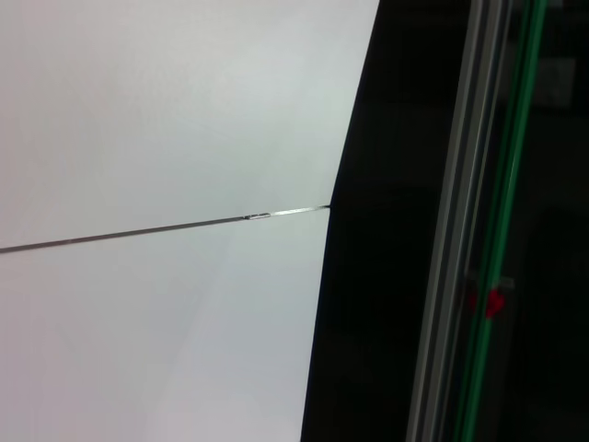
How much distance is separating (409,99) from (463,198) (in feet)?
1.54

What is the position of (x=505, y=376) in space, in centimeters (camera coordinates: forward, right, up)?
(235.4, 90.3, -63.4)

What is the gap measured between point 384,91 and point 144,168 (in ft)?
6.43

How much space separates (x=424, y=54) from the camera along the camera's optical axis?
2274mm

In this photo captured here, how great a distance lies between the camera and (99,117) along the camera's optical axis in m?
0.50

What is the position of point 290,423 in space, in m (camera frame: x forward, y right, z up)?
(0.899, 0.003, -0.318)

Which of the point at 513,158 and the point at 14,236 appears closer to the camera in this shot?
the point at 14,236

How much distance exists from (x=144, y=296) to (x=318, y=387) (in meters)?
2.25

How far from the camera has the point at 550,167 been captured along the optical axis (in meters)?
2.19

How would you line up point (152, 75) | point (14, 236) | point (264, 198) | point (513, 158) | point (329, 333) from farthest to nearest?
1. point (329, 333)
2. point (513, 158)
3. point (264, 198)
4. point (152, 75)
5. point (14, 236)

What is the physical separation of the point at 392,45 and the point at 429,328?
117.4 cm

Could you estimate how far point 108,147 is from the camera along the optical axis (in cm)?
51.8

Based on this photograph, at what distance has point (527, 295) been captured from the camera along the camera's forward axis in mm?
2278

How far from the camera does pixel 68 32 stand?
45.9cm

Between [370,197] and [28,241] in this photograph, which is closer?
[28,241]

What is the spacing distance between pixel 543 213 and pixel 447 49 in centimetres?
74.7

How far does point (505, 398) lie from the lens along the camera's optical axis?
7.763ft

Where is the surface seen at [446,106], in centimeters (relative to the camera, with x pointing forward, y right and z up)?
(225.3, 63.2, 47.1)

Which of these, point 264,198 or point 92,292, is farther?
point 264,198

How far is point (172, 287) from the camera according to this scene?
0.63 metres

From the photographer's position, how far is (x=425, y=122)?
2.30m

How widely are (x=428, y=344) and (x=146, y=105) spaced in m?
2.00

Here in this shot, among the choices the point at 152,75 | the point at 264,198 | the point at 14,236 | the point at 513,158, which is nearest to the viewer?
the point at 14,236
